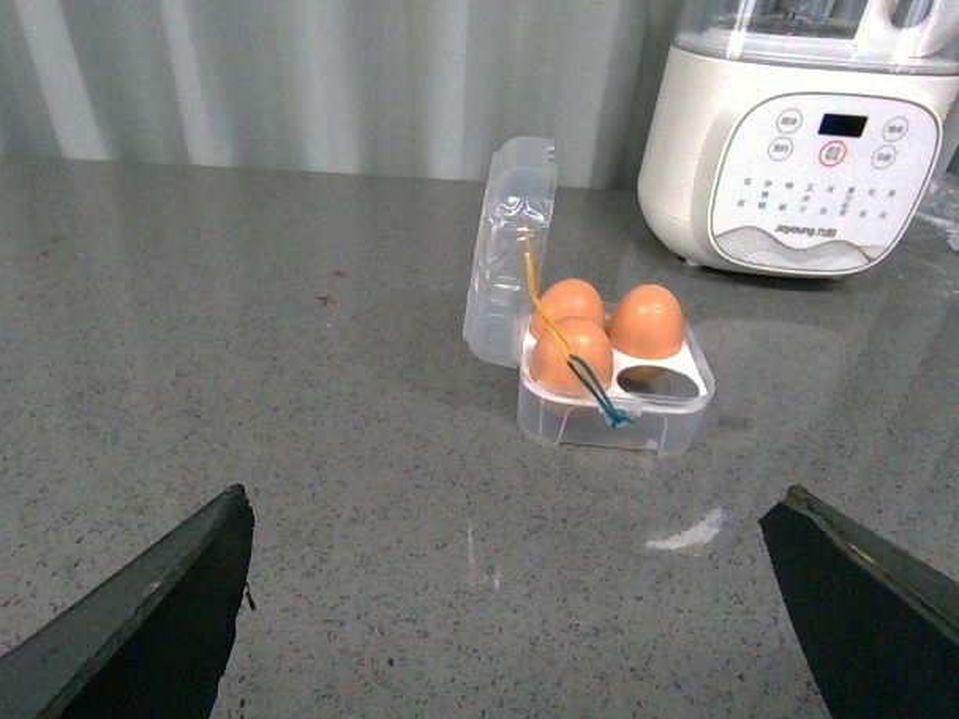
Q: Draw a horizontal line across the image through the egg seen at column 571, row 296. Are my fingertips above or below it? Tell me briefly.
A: The fingertips appear below the egg seen at column 571, row 296 in the image.
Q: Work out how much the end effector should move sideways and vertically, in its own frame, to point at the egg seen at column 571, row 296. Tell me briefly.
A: Go 6 cm right and 7 cm down.
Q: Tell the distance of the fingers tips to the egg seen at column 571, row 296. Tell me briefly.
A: roughly 26 cm
